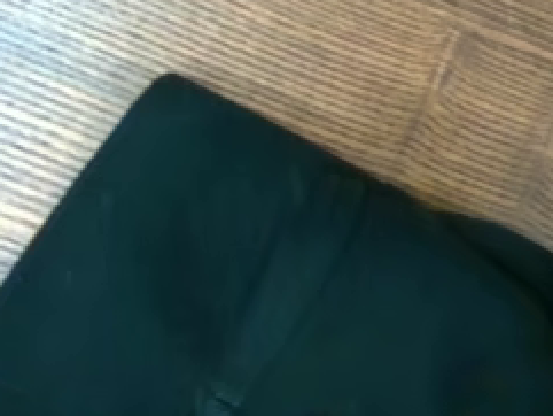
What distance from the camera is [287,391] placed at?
0.207m

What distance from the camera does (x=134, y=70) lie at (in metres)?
0.198

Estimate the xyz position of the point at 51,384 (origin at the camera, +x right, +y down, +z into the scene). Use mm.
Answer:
(-59, 47, 212)

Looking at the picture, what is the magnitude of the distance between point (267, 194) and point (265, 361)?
0.046 metres

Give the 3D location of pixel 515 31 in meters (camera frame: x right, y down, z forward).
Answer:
(0.064, -0.047, 0.191)

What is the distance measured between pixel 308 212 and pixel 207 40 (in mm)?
51

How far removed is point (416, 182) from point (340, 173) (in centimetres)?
2.1

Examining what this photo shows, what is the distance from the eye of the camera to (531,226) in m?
0.199

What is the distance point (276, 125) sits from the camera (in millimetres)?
197

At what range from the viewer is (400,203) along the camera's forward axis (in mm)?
197

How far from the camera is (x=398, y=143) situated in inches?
7.77

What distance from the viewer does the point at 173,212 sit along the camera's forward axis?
0.201 meters

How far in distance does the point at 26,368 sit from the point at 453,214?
12.1 cm

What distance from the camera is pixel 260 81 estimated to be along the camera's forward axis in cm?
19.7

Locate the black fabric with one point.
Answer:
(345, 302)
